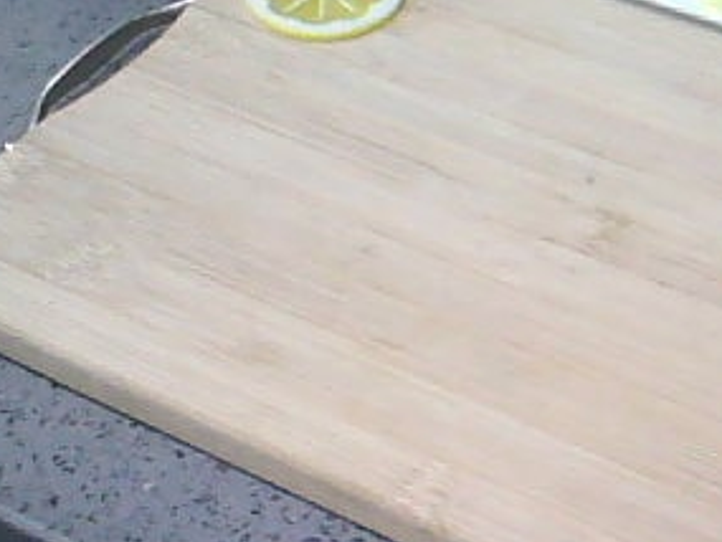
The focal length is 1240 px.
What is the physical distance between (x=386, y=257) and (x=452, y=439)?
7.2 cm

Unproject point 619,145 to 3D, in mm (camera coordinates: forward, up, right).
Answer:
(415, 42, 86)

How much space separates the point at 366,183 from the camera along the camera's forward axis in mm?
407

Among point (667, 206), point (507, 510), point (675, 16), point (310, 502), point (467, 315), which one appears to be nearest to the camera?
point (507, 510)

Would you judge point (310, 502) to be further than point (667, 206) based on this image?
No

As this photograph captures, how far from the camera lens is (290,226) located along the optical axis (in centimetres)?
39.4

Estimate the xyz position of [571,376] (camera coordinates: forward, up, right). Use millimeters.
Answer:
(347, -29, 59)

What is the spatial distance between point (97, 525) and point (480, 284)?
0.128 meters

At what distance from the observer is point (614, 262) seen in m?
0.377

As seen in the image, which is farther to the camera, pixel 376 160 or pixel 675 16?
pixel 675 16

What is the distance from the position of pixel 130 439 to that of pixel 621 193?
0.557 ft

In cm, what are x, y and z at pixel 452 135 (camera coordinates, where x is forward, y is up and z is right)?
(42.2, 4.5, 3.1)

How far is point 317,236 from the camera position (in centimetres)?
39.1

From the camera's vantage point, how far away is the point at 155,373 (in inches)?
14.03

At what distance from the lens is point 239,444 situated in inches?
13.49

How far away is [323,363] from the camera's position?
35.6 cm

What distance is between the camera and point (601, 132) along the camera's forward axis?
1.378 ft

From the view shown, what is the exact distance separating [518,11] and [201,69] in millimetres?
117

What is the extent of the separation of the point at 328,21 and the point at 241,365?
160 millimetres

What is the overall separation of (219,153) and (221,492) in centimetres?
12.3

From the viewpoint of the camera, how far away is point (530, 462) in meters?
0.328

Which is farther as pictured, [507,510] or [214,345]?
[214,345]

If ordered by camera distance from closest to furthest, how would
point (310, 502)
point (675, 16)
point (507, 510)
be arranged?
point (507, 510) < point (310, 502) < point (675, 16)
